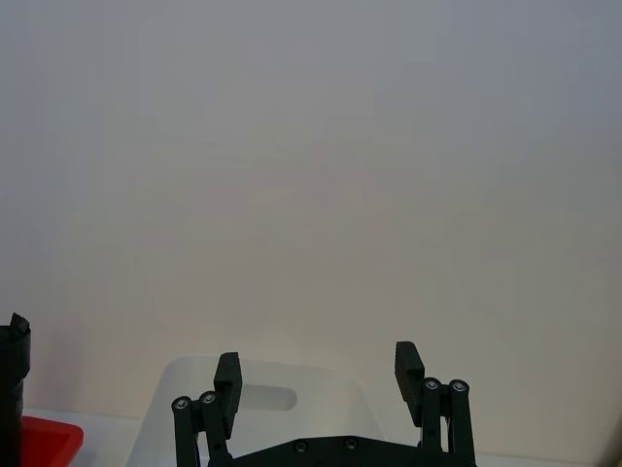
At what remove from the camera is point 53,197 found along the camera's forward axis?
1.189ft

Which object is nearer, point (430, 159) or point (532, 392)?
point (430, 159)

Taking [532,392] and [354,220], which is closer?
[354,220]

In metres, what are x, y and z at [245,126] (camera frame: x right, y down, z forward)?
(-0.060, -0.101, 0.359)

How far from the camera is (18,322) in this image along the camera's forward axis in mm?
286

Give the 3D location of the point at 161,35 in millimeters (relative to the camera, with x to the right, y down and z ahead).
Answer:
(-130, -175, 335)

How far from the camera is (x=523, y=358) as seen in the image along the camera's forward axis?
44.9 cm

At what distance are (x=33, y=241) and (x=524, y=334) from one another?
1.754ft

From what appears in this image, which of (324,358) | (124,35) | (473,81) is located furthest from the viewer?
(324,358)

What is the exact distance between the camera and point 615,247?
419mm

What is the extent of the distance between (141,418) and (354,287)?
284mm

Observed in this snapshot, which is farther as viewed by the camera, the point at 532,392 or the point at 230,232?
the point at 532,392

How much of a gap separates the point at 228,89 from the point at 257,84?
0.026 meters

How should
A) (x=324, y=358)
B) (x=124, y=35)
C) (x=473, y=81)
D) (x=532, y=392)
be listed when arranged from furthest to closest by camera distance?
(x=532, y=392) > (x=324, y=358) > (x=473, y=81) > (x=124, y=35)

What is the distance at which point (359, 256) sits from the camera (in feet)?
1.311

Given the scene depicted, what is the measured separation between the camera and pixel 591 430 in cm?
48.8

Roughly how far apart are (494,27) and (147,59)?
0.318m

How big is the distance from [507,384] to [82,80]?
558 mm

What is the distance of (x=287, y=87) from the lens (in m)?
0.353

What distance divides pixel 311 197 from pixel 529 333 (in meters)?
0.300

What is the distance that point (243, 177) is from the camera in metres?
0.371

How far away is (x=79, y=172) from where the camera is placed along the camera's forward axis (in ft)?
1.177

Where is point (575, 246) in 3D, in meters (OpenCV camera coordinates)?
(0.292, 0.014, 0.415)
